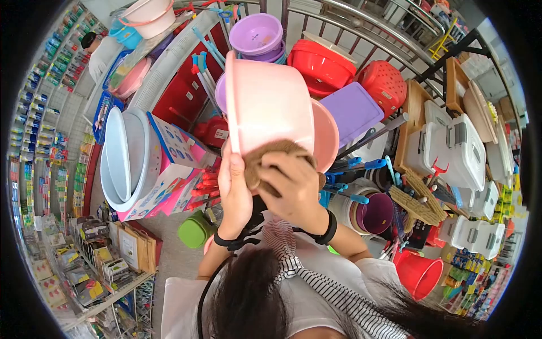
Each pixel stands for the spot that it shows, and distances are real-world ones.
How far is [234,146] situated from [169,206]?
0.874m

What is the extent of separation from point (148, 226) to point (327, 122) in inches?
69.37

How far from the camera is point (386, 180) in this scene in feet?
3.069

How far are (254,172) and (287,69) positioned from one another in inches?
7.79

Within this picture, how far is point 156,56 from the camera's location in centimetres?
68.1

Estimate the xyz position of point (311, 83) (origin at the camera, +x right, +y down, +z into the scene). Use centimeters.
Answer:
(23.1, -45.8, 84.2)

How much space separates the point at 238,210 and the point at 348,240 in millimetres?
258

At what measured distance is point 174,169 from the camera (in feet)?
2.154

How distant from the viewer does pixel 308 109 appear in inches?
10.69

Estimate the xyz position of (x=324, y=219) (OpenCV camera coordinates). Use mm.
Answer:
(90, 85, 264)

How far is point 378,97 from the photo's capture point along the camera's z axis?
0.810 metres

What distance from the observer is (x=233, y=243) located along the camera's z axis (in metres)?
0.274

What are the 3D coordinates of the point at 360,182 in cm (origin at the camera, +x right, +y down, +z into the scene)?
(53.3, 8.6, 90.8)

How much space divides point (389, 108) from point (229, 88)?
3.376 feet

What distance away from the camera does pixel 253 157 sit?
24.7cm

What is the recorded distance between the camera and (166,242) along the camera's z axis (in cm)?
127.8

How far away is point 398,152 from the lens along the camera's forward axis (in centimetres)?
72.0
